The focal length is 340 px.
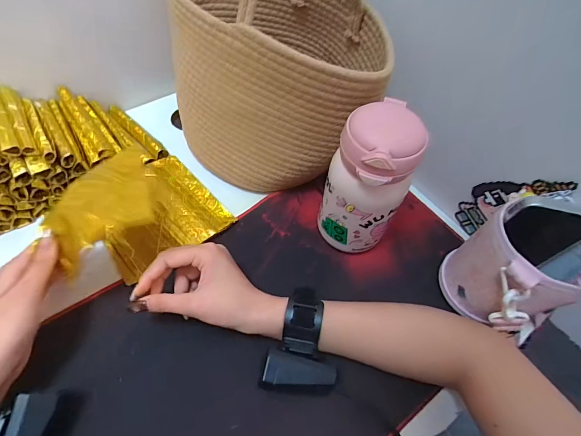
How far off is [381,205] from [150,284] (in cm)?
23.8

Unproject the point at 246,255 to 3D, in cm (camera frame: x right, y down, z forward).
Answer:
(-5.5, 4.7, 42.3)

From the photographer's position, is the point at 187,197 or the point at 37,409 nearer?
the point at 37,409

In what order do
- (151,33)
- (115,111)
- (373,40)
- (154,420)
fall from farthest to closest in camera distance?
1. (151,33)
2. (115,111)
3. (373,40)
4. (154,420)

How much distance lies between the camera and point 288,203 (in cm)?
45.4

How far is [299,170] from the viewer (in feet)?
1.375

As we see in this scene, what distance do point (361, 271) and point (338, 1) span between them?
0.331m

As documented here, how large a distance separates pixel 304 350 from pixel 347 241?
13.5 cm

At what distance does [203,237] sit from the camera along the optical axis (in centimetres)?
40.9

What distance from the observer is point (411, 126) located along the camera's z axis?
297 mm

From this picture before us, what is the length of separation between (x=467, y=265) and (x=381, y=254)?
0.098 meters

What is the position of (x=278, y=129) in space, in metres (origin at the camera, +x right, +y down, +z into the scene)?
(-0.013, -0.100, 0.385)

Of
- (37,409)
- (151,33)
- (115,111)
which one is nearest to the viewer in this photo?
(37,409)

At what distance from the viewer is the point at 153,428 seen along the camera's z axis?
0.319m

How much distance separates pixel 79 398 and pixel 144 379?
59mm

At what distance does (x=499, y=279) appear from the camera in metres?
0.313

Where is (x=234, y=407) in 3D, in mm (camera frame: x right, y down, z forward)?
(-53, 181, 325)

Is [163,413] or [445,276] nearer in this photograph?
[163,413]

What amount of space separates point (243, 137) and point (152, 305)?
21.6cm

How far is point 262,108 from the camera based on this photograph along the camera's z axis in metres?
0.373

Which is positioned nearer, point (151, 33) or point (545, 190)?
point (545, 190)

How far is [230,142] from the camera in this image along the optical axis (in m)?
0.429

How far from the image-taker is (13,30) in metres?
0.557
